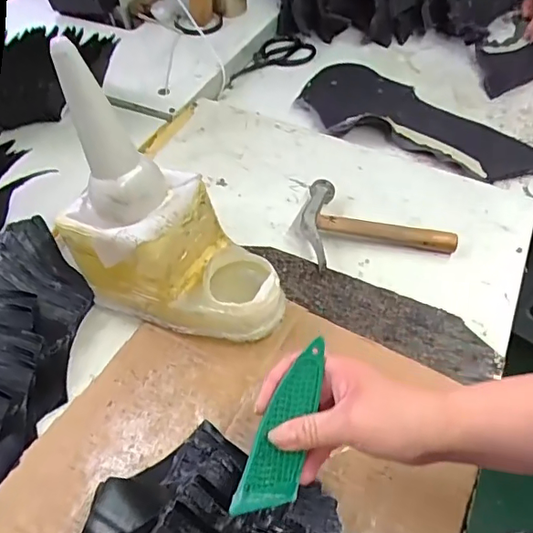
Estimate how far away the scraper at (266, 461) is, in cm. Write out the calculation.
Opposite edges: (321, 336), (257, 511)
Real size ≈ 12.8 cm
Size in pixels = √((321 - 257)² + (511 - 336)²) = 186 px
Focal length ≈ 510 px
Depth = focal length · real size / size in pixels = 510 · 12.8 / 186 = 35.1 cm
